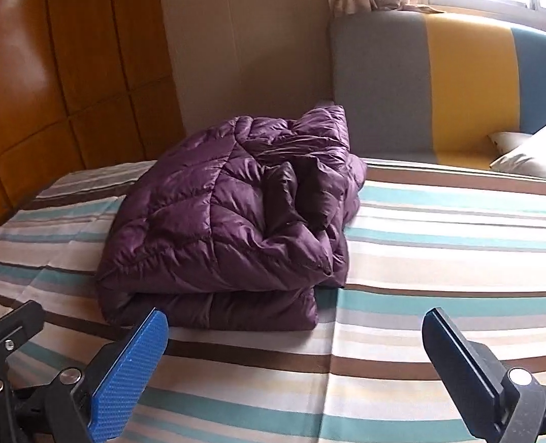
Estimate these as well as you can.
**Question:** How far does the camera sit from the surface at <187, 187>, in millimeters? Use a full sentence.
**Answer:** The distance between the lens and the surface at <187, 187> is 256 millimeters.

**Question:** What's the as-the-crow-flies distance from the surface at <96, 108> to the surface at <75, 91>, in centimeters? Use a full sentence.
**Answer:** From the surface at <96, 108> to the surface at <75, 91> it is 14.2 centimeters.

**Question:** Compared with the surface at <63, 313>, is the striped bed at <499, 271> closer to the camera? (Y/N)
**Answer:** Y.

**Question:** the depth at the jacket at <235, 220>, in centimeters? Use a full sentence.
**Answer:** Measured from the camera, the jacket at <235, 220> is 21.9 centimeters away.

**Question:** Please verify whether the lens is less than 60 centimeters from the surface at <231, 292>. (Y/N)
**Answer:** Y.

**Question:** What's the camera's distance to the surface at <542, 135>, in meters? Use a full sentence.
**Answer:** The surface at <542, 135> has a depth from the camera of 0.641 meters.

